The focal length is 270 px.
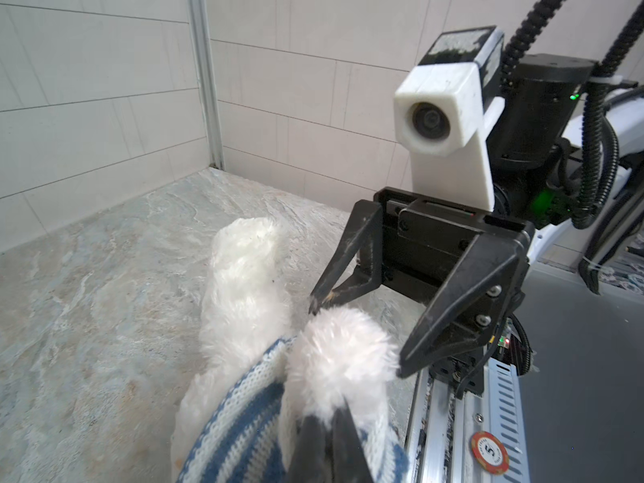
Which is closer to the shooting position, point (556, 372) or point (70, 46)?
point (556, 372)

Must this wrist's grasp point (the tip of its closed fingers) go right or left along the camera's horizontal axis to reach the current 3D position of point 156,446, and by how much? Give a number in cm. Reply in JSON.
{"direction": "left", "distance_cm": 17.7}

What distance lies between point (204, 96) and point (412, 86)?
0.83 m

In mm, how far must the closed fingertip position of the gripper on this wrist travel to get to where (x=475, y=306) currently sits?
108

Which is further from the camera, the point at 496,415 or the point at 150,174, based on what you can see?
the point at 150,174

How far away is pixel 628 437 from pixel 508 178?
0.39 meters

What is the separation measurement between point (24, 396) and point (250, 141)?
70.1 centimetres

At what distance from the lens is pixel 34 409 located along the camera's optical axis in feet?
0.98

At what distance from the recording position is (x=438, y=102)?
11.8 cm

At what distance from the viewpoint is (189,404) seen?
13.3 cm

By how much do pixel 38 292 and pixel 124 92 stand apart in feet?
1.41

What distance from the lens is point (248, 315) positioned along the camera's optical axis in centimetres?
15.7

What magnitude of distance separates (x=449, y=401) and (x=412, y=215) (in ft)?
0.98

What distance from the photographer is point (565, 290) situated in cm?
53.9

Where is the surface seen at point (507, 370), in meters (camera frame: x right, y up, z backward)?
(0.275, -0.179, -0.386)

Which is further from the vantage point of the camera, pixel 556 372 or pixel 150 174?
pixel 150 174

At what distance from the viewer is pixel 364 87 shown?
0.64 meters

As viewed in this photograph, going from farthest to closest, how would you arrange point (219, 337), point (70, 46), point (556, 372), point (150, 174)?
point (150, 174) > point (70, 46) > point (556, 372) > point (219, 337)

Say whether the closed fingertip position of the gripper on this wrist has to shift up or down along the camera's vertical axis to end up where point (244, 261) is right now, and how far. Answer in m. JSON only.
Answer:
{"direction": "up", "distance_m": 0.043}

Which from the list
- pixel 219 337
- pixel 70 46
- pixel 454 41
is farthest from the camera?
pixel 70 46

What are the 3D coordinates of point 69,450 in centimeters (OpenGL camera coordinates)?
(-26.1, -20.1, -27.1)

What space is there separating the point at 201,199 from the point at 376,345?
692 millimetres

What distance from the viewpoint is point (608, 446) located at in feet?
1.03

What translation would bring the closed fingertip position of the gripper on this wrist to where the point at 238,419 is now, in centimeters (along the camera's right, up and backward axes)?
(-3.4, -1.0, -1.2)

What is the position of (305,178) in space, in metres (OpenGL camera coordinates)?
(-0.051, 0.172, -0.812)

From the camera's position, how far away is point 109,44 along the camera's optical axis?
1.897 feet

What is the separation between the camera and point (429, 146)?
13.7cm
